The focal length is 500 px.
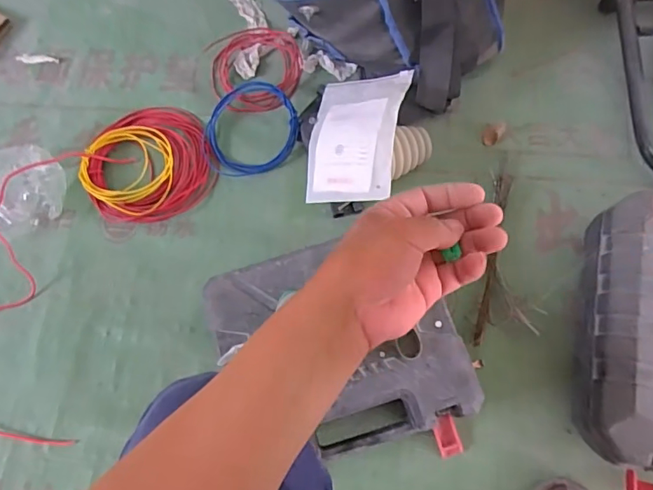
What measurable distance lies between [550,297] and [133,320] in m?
0.585

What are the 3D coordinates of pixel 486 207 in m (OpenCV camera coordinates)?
(0.113, -0.027, 0.360)

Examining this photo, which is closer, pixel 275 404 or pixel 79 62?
pixel 275 404

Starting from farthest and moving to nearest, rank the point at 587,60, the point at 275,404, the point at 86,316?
the point at 587,60 → the point at 86,316 → the point at 275,404

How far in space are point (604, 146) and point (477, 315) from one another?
12.73 inches

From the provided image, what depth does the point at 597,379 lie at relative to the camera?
0.588 meters

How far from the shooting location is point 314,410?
0.302 m

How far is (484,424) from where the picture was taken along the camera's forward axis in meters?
0.660

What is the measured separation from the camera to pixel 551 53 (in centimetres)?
79.7

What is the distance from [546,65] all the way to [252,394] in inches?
28.80

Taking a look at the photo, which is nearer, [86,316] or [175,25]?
[86,316]

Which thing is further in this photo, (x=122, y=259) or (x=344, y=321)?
(x=122, y=259)

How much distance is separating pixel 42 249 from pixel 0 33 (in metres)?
0.390

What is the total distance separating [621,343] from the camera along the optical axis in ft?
1.885

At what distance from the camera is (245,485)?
276 mm

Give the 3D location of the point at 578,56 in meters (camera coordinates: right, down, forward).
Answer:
(0.388, -0.291, 0.791)

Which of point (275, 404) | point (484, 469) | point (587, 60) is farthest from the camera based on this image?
point (587, 60)

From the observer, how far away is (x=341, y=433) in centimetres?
65.5

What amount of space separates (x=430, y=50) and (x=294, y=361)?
540 mm

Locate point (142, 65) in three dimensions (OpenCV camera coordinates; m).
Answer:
(-0.306, -0.297, 0.810)

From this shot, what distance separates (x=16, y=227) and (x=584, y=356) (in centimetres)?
79.5

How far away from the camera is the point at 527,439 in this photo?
2.146 ft

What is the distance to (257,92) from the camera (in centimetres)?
78.6
